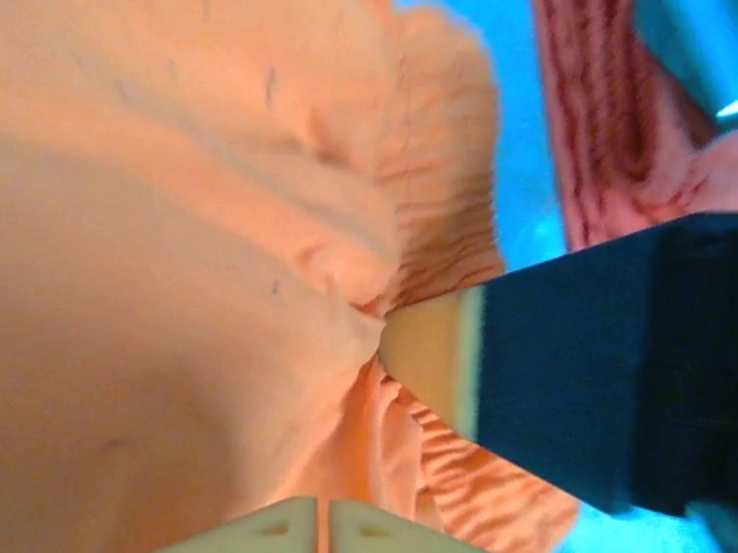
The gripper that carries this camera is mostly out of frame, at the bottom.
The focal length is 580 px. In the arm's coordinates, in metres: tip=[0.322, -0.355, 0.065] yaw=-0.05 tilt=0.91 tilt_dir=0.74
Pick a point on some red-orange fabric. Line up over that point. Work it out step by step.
Red-orange fabric: pixel (631, 168)
Where the gripper would land: (175, 490)
Offset right in the picture ~ 0.203 m
Offset up in the picture ~ 0.125 m
Picture right, in the arm's axes = (cos(yaw), sin(yaw)) = (cos(-0.05), sin(-0.05)) = (0.999, -0.050)
Picture up, in the arm's axes = (-sin(yaw), cos(yaw)) = (0.050, 0.999)
Move = offset right * picture right + offset up * picture up = 0.203 * (0.999, -0.050) + 0.125 * (0.050, 0.999) = (0.209, 0.115) m
New position = tip + move = (0.322, -0.355) + (0.209, 0.115) = (0.531, -0.240) m
Distance to move = sqrt(0.209**2 + 0.115**2) = 0.239 m
Lined up before moving (within 0.02 m)? 0.239 >= 0.02, so no
